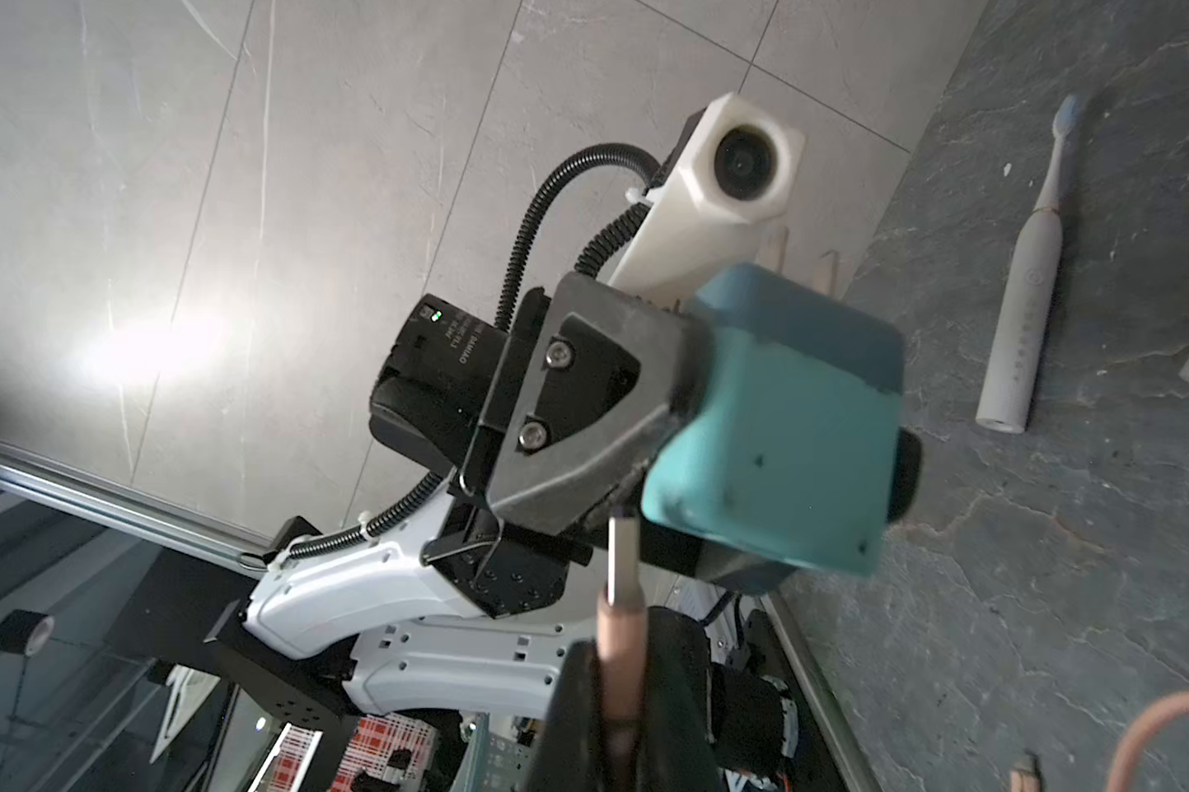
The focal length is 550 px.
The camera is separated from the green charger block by 9.0 cm.
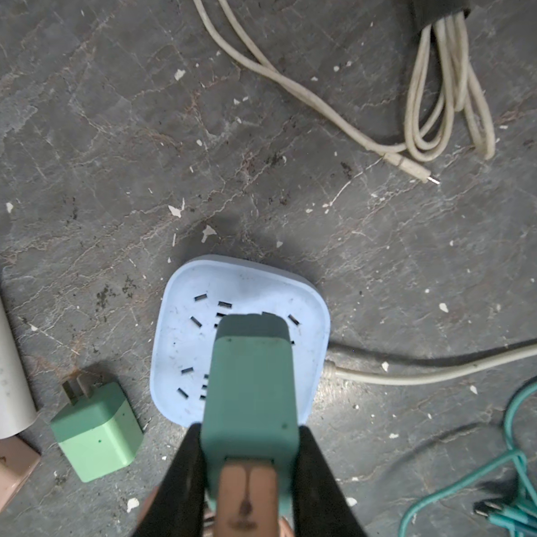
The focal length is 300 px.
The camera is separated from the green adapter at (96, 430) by 18.8 cm.
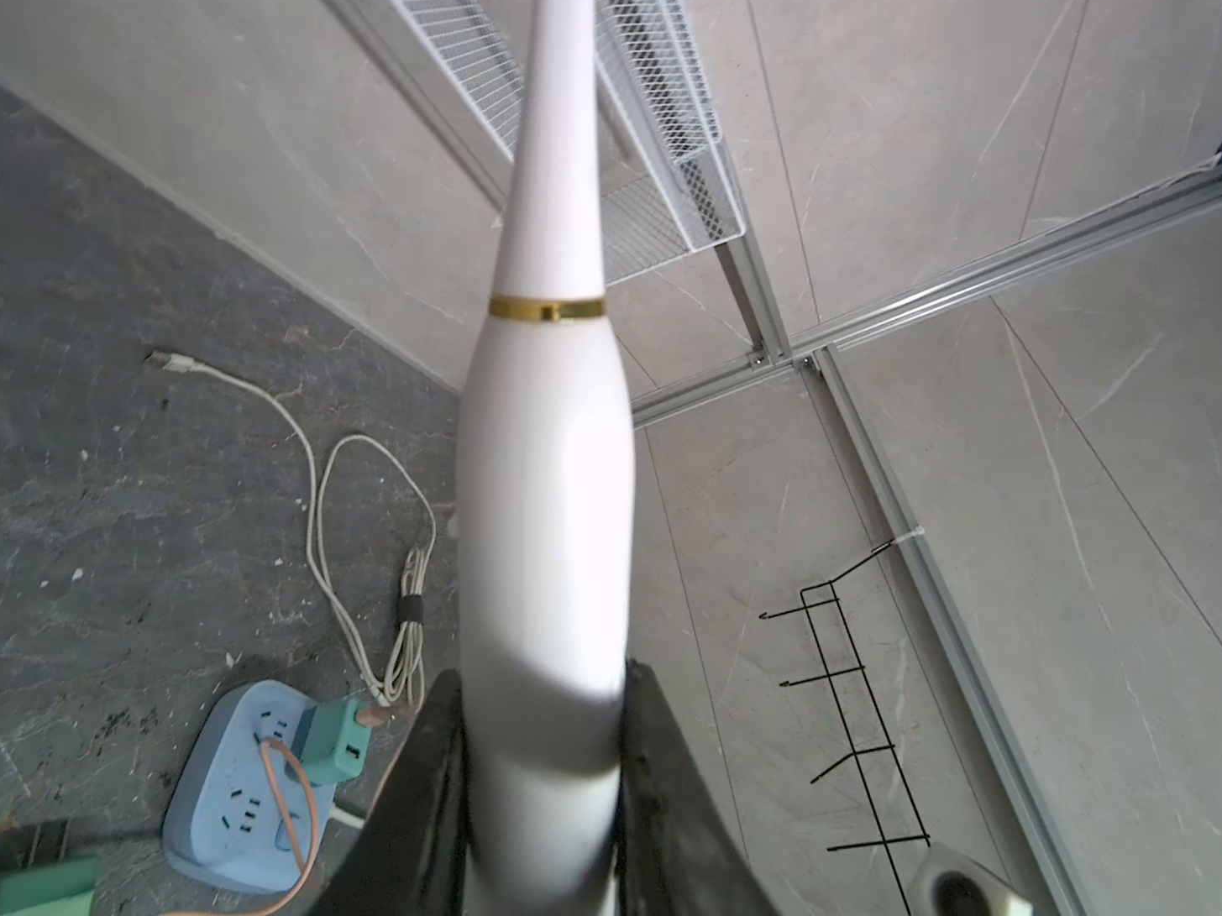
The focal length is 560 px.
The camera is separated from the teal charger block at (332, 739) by 35.8 cm.
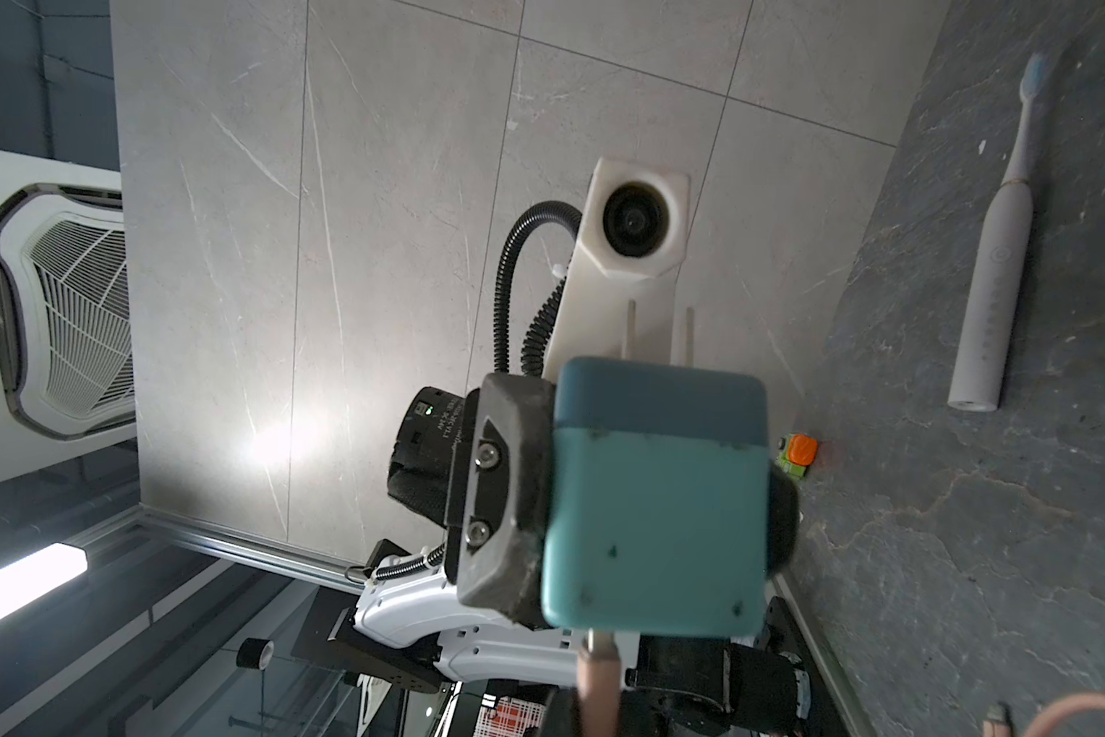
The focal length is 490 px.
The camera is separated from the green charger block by 8.2 cm.
